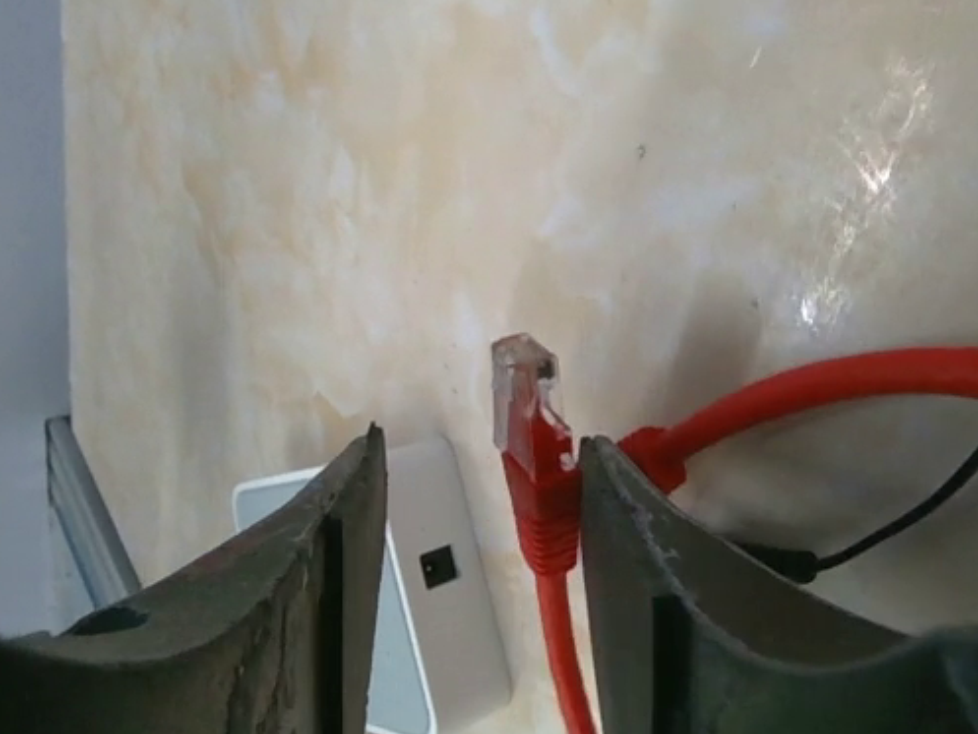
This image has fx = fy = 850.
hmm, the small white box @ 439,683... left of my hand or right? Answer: My answer: left.
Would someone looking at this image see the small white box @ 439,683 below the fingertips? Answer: Yes.
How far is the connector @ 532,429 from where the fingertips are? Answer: Around 13 mm, I'd say.
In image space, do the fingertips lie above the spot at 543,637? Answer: Yes.
